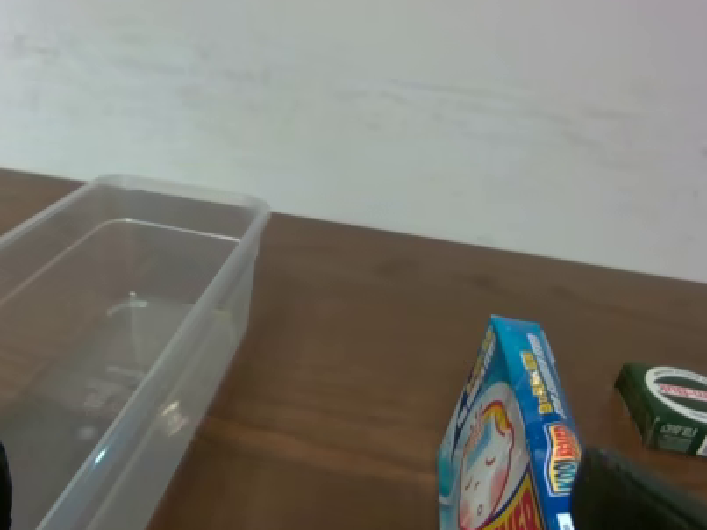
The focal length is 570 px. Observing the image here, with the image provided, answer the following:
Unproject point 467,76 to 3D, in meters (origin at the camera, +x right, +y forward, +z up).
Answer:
(0.101, 0.531, 0.170)

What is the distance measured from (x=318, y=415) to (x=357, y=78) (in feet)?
1.081

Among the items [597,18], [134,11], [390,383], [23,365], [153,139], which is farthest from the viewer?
[153,139]

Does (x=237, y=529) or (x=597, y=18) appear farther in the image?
(x=597, y=18)

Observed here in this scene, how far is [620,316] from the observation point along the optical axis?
1.731 feet

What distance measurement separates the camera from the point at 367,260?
554mm

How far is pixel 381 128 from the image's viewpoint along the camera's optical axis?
22.12 inches

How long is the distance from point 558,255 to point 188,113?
40.5 centimetres

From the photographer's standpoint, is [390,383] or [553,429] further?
[390,383]

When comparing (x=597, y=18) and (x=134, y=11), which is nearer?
(x=597, y=18)

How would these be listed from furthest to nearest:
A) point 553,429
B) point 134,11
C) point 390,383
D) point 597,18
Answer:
point 134,11, point 597,18, point 390,383, point 553,429

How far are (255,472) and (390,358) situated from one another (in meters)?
0.146

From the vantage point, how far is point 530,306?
523mm

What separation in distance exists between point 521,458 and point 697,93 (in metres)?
0.431

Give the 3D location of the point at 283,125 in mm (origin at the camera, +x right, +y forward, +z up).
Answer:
(-72, 573, 140)

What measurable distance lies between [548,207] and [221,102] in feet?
1.113

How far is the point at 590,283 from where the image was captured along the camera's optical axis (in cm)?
58.1

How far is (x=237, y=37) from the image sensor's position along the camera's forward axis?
0.539 m

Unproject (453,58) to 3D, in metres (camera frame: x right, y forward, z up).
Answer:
(0.088, 0.525, 0.184)

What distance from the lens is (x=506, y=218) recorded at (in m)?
0.588

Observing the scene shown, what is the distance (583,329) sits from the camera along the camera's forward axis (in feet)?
1.638

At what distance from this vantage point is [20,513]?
0.839 feet

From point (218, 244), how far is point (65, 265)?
103 millimetres
